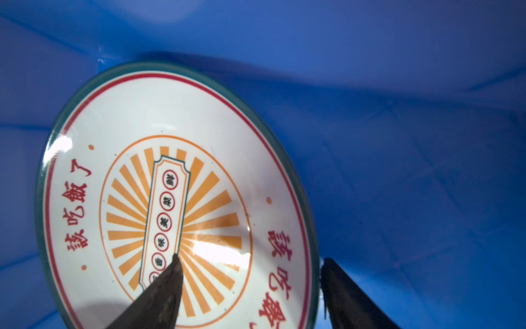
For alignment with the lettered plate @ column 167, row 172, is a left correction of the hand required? Yes.
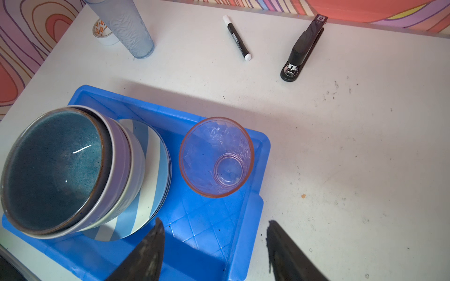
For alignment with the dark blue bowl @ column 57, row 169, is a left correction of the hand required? Yes.
